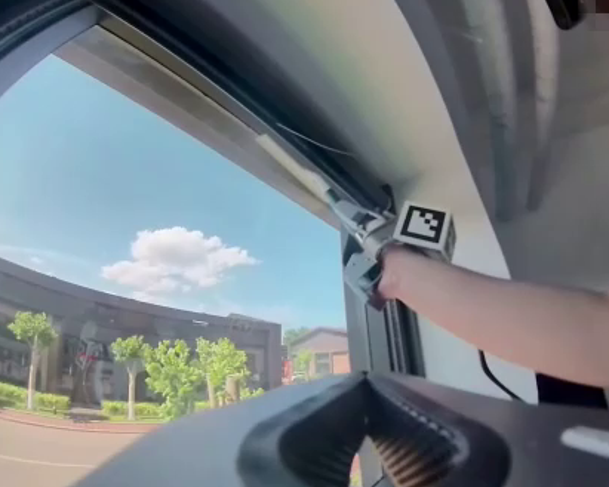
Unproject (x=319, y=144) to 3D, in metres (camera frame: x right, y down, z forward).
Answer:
(0.024, -0.199, 0.435)

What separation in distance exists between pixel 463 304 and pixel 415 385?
6.86 inches

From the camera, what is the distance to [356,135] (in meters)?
0.55

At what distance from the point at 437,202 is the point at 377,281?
44.6 centimetres

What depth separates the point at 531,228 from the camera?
0.99m

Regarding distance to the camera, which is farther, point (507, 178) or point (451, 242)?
point (507, 178)

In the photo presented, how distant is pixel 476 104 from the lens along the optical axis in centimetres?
55.8

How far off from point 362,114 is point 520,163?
34.00 inches

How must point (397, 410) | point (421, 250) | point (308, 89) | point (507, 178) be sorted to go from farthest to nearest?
point (507, 178), point (308, 89), point (421, 250), point (397, 410)

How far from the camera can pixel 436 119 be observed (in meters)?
0.47

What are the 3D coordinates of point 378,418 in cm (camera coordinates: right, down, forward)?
(3.0, 8.0, 8.1)

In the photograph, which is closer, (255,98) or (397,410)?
(397,410)

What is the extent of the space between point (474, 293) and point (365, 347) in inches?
15.56

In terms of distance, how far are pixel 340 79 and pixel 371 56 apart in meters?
0.08

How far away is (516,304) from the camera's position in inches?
6.13

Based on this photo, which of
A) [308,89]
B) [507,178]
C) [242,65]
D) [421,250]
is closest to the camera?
[421,250]

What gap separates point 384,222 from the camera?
0.930 feet

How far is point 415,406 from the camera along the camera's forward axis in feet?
0.20

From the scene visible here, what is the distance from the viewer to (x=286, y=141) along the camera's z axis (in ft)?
1.38

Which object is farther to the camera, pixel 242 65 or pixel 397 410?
pixel 242 65

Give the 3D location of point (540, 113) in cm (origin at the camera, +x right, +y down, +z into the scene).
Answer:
(83.0, -52.7, 48.3)

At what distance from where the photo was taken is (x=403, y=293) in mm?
250

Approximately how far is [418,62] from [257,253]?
521 millimetres
